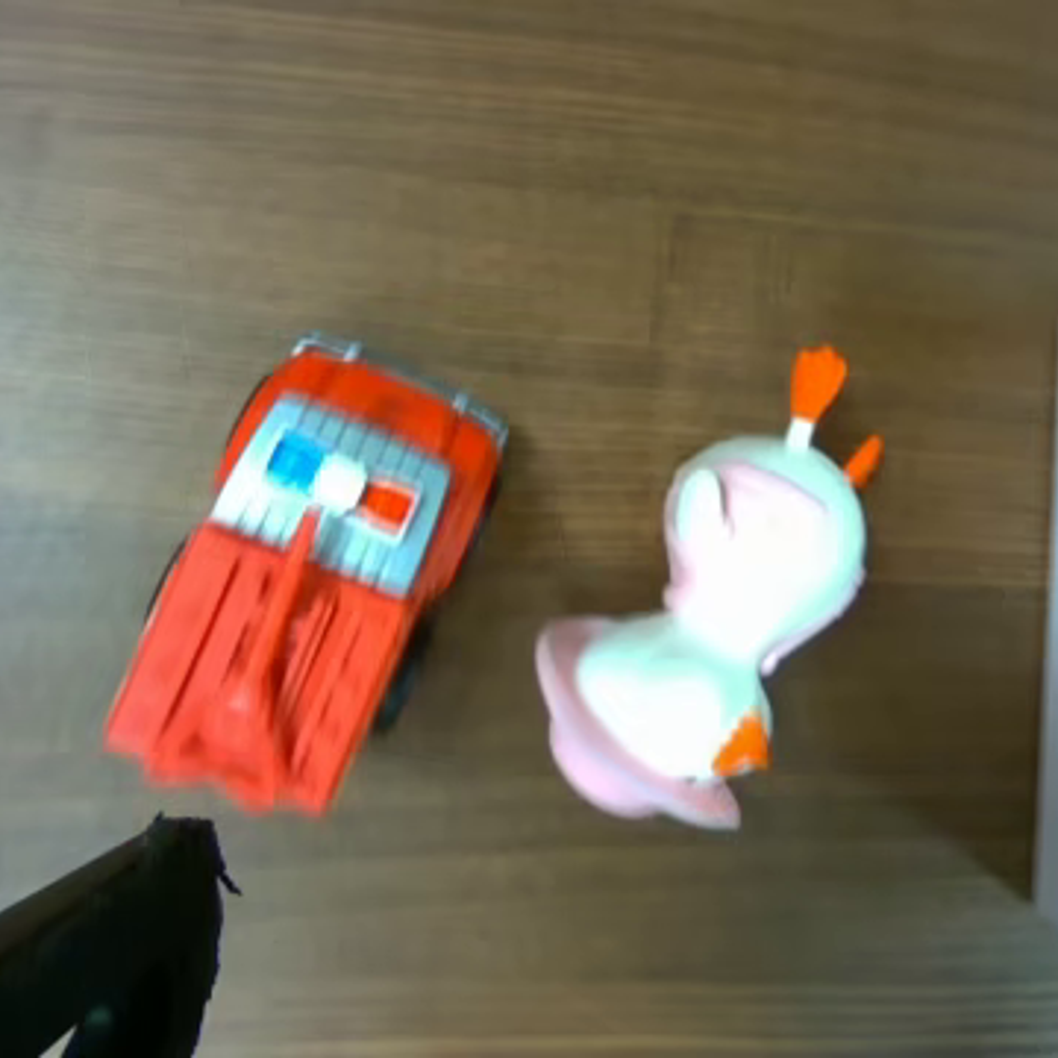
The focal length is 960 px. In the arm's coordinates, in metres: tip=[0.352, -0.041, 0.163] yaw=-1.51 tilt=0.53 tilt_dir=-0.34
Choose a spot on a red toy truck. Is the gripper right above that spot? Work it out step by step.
Red toy truck: pixel (318, 559)
Where the gripper would land: (506, 671)
Error right in the image ≈ -0.042 m
Error up in the image ≈ 0.030 m
Image right, in the arm's axes = (cos(yaw), sin(yaw)) = (cos(-1.51), sin(-1.51)) = (0.061, -0.998)
Image up, in the arm's axes = (-sin(yaw), cos(yaw)) = (0.998, 0.061)
Move = error right · image right + error up · image up = -0.042 · (0.061, -0.998) + 0.030 · (0.998, 0.061) = (0.027, 0.044) m
Goal = tip + move = (0.352, -0.041) + (0.027, 0.044) = (0.379, 0.003) m
Length of the move = √(0.027² + 0.044²) = 0.052 m
Lined up (within 0.02 m)? 0.052 ≥ 0.02, so no
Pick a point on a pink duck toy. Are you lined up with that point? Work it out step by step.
Pink duck toy: pixel (645, 677)
Where the gripper would land: (506, 671)
Error right in the image ≈ 0.029 m
Error up in the image ≈ 0.002 m
Image right, in the arm's axes = (cos(yaw), sin(yaw)) = (cos(-1.51), sin(-1.51)) = (0.061, -0.998)
Image up, in the arm's axes = (-sin(yaw), cos(yaw)) = (0.998, 0.061)
Move = error right · image right + error up · image up = 0.029 · (0.061, -0.998) + 0.002 · (0.998, 0.061) = (0.004, -0.029) m
Goal = tip + move = (0.352, -0.041) + (0.004, -0.029) = (0.356, -0.070) m
Length of the move = √(0.004² + (-0.029)²) = 0.029 m
Lined up (within 0.02 m)? 0.029 ≥ 0.02, so no
